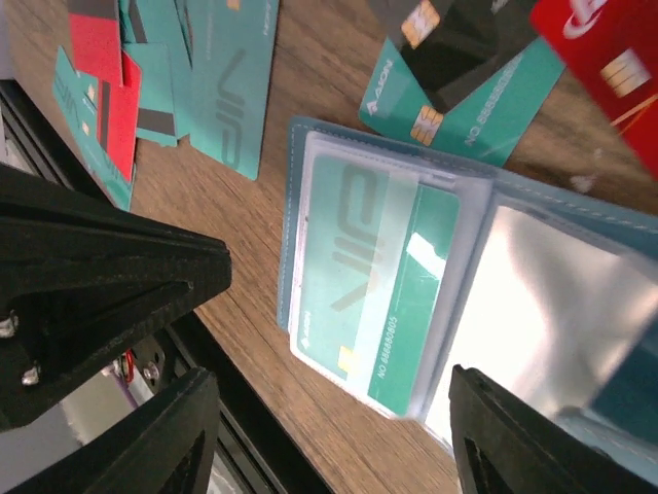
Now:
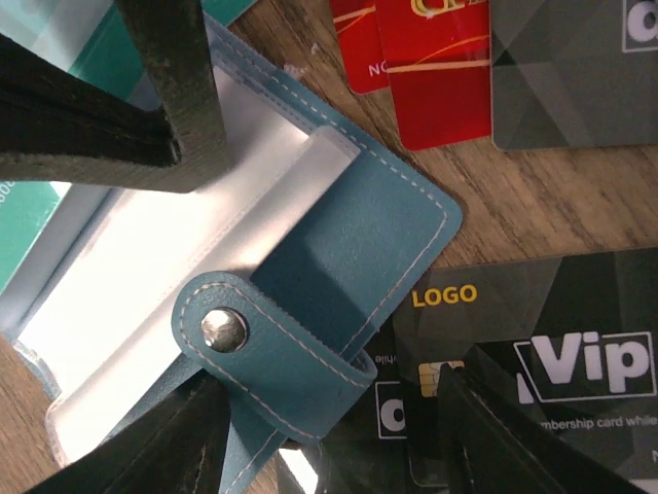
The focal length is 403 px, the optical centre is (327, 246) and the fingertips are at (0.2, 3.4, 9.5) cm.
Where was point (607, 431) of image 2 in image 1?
out of view
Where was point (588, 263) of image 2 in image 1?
out of view
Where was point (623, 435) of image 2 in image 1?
out of view
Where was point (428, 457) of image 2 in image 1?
out of view
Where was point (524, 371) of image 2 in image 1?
out of view
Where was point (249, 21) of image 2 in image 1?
[521, 151]
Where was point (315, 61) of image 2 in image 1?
[603, 164]
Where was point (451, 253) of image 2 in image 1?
out of view
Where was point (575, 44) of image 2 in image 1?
out of view
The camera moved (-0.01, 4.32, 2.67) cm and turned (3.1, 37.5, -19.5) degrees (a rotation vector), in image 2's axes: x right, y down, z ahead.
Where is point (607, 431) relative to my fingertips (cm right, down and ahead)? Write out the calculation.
Match in image 1: out of view, so can't triangulate
Estimated depth ≈ 9.4 cm
Right of the camera = (x − centre x) × depth ÷ focal length = (607 − 327) × 9.4 ÷ 403 = 6.5 cm
Down from the camera = (y − centre y) × depth ÷ focal length = (431 − 246) × 9.4 ÷ 403 = 4.3 cm
From the fingertips = (right, down, depth) − fingertips = (6.5, 4.3, 9.4) − (0.2, 3.4, 9.5) = (6.3, 0.9, -0.1) cm
Between the fingers? no
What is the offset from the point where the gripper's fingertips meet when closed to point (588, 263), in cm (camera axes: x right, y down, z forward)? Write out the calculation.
Match in image 1: out of view, so can't triangulate
Estimated depth ≈ 9.2 cm
Right of the camera = (x − centre x) × depth ÷ focal length = (588 − 327) × 9.2 ÷ 403 = 6.0 cm
Down from the camera = (y − centre y) × depth ÷ focal length = (263 − 246) × 9.2 ÷ 403 = 0.4 cm
From the fingertips = (right, down, depth) − fingertips = (6.0, 0.4, 9.2) − (0.2, 3.4, 9.5) = (5.8, -3.0, -0.3) cm
Between the fingers? no
